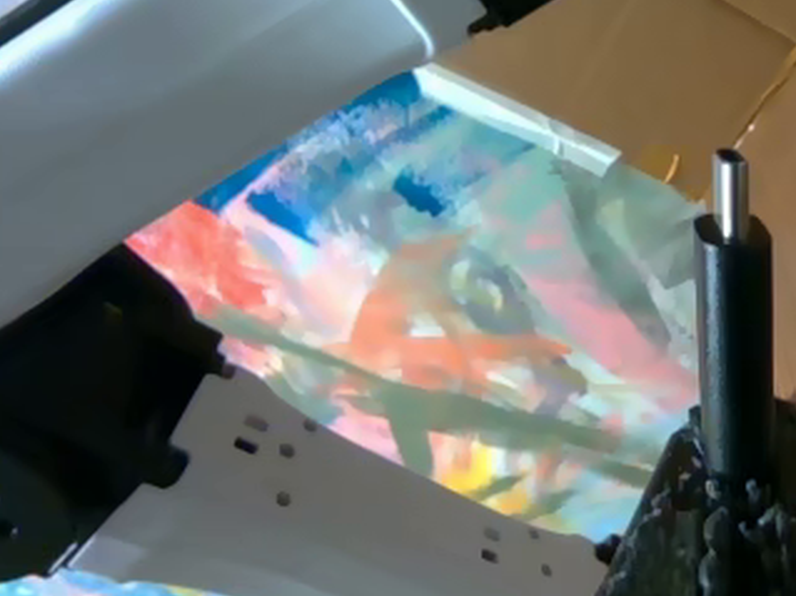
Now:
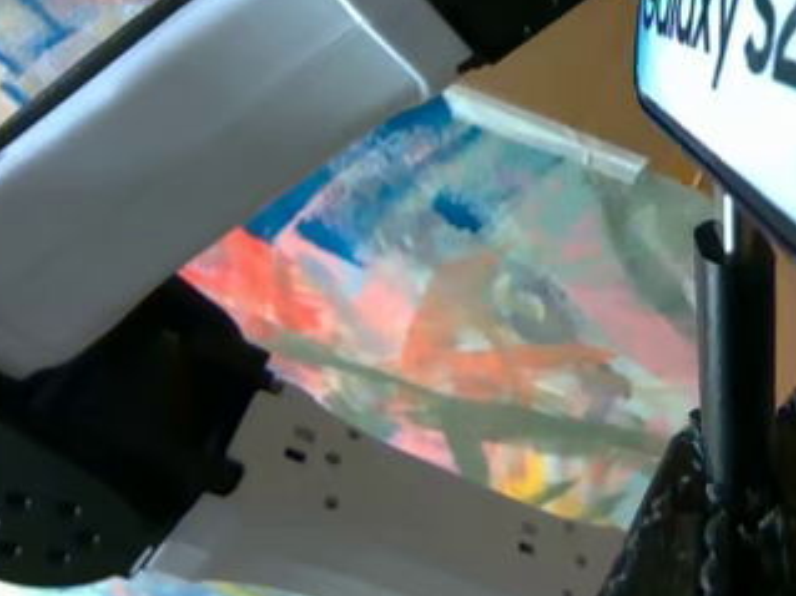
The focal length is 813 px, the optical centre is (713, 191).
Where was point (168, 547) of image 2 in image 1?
[96, 543]
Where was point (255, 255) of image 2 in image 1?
[201, 226]
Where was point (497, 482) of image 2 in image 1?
[441, 474]
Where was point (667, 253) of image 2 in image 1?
[633, 248]
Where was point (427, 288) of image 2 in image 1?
[382, 270]
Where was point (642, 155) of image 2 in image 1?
[615, 148]
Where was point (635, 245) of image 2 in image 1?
[600, 239]
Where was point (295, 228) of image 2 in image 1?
[245, 200]
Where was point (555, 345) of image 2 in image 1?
[510, 336]
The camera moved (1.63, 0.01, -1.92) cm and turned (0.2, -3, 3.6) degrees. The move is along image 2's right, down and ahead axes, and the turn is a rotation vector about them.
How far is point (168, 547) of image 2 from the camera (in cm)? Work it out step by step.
In image 1: (96, 543)
Lens distortion: too large to triangulate
Estimated depth ≈ 27.3 cm
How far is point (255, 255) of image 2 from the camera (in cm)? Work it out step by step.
In image 1: (201, 226)
Lens distortion: small
Without the rotation = (201, 226) rotated by (-0.2, 3, -3.6) degrees = (262, 258)
Parallax in x = 262 - 255 = 7 px, too small to triangulate
Estimated depth ≈ 97.6 cm
